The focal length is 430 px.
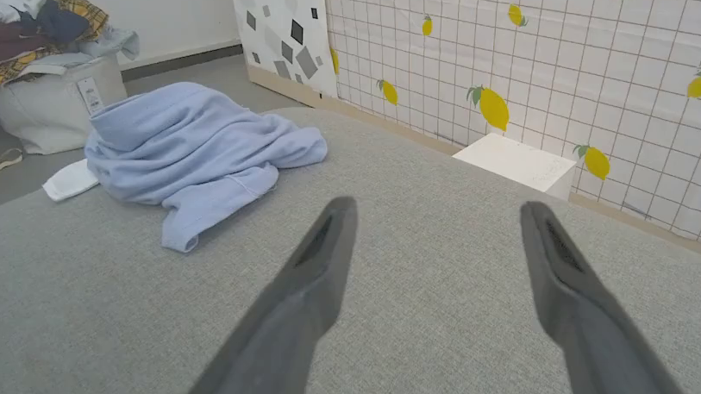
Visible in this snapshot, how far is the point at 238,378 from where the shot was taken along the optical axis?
0.231 ft

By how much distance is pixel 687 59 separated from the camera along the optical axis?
1.987 ft

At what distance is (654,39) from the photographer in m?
0.631

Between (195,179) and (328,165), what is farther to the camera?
(328,165)

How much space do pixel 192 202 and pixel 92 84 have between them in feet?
3.956

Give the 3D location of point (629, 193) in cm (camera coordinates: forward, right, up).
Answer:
(78.4, 56.5, 0.4)

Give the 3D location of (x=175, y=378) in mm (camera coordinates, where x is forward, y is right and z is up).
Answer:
(264, -97, -103)

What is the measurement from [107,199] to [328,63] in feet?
3.266

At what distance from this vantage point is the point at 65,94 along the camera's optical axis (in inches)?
51.39

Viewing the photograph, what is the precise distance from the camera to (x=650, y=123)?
2.279ft

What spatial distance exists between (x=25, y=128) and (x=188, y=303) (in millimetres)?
1372

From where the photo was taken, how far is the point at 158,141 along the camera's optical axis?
1.276 ft

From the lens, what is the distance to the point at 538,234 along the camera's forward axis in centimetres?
8.9

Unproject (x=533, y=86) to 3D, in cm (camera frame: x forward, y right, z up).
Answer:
(84.3, 38.8, 23.4)

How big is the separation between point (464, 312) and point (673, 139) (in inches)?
26.41

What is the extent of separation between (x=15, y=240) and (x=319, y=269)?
16.45 inches

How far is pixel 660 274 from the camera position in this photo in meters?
0.288

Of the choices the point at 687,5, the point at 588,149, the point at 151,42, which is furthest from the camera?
the point at 151,42

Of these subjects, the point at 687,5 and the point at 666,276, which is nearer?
the point at 666,276

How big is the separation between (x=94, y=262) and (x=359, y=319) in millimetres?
218

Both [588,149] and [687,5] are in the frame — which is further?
[588,149]

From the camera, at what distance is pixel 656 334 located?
244mm

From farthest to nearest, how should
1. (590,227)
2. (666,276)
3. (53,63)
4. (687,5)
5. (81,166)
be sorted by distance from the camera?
(53,63) → (687,5) → (81,166) → (590,227) → (666,276)
